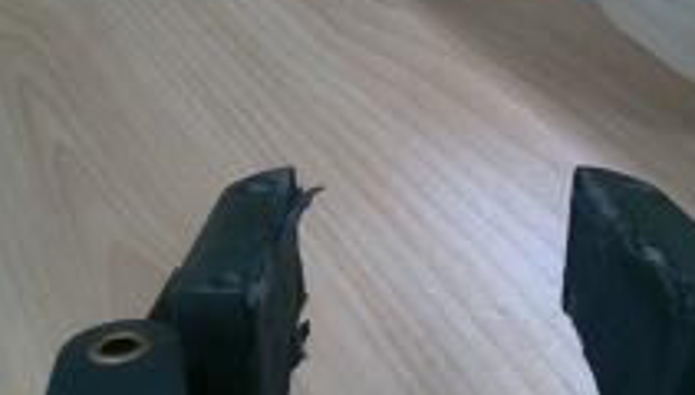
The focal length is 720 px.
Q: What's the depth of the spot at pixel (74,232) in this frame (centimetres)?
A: 25 centimetres
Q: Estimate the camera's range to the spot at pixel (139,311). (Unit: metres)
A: 0.23 metres
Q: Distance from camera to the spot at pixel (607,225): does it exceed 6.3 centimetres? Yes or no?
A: Yes
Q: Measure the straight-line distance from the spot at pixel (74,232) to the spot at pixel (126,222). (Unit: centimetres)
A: 2 centimetres
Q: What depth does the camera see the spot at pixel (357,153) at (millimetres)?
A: 231 millimetres
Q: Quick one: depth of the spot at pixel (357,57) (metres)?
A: 0.25 metres
